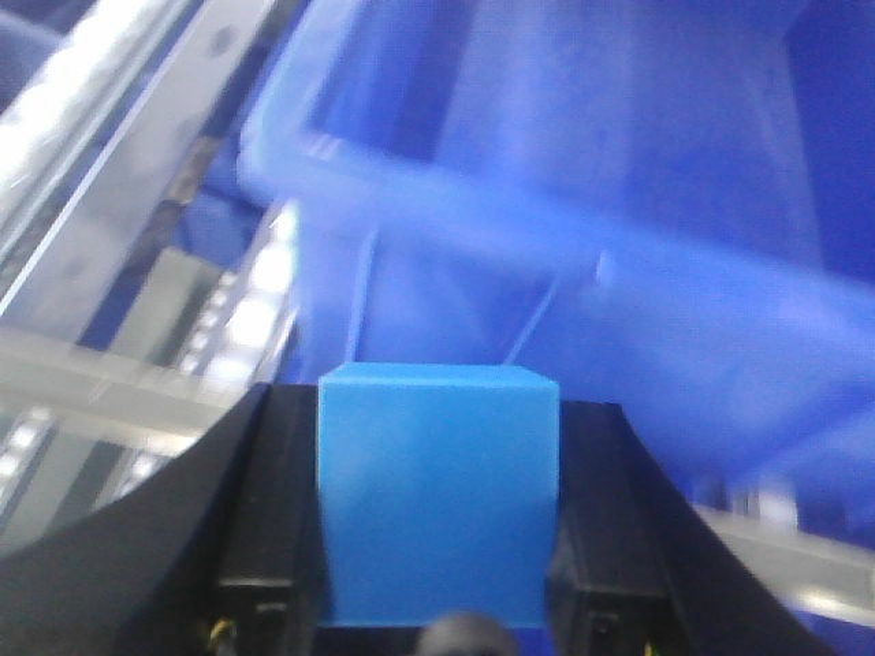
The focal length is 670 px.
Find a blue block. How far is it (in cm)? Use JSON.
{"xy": [439, 454], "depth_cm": 9.6}
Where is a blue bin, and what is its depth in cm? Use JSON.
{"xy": [611, 197], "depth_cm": 46.4}
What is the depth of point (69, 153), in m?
0.409
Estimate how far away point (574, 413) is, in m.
0.113
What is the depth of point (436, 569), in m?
0.098
